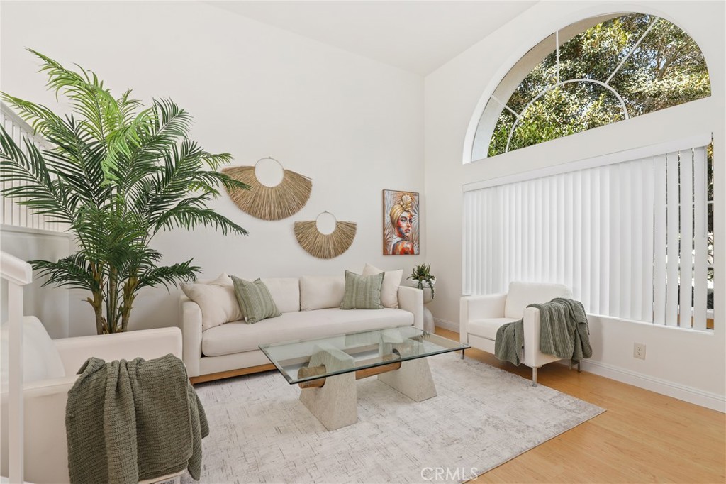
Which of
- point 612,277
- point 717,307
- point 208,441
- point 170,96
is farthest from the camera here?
point 170,96

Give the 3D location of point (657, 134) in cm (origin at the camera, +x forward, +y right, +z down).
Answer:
(261, 225, -82)

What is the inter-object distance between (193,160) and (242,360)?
162 centimetres

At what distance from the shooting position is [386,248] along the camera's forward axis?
4633mm

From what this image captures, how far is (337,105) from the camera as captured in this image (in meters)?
4.34

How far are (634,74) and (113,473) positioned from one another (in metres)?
4.26

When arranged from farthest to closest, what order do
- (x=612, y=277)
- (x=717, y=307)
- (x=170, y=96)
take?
(x=170, y=96)
(x=612, y=277)
(x=717, y=307)

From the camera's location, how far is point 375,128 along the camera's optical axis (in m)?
4.61

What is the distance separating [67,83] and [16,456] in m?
1.99

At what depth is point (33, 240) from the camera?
222cm

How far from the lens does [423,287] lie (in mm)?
4281

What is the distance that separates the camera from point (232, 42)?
372cm

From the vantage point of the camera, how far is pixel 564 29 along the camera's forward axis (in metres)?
3.40

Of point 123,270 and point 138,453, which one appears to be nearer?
point 138,453

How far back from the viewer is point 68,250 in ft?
9.58

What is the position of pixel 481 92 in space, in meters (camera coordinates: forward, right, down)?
(4.11, 1.43, -1.80)

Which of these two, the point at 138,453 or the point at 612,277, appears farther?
the point at 612,277

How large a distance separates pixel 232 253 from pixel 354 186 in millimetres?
1721

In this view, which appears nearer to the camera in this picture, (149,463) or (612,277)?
(149,463)

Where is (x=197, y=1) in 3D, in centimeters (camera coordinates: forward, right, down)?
(354, -172, -249)

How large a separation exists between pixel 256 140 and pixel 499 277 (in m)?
3.16

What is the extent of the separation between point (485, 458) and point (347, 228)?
9.86 feet

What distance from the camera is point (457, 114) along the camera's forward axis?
4449mm
